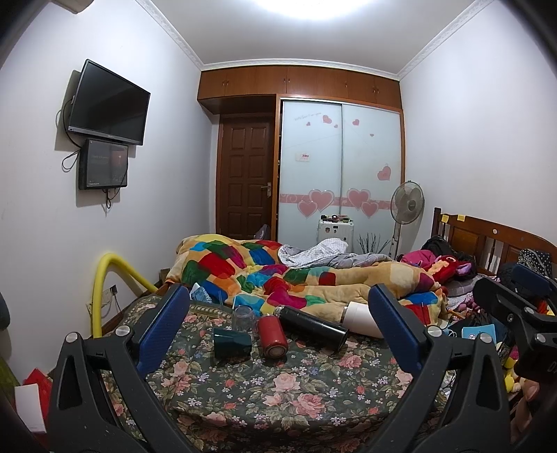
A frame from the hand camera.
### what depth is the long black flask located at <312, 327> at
479 mm.

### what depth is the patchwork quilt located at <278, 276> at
1026 mm.

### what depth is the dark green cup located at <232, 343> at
419 mm.

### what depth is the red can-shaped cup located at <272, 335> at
446 mm.

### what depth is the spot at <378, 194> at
2299 mm.

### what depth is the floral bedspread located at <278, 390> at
340 mm.

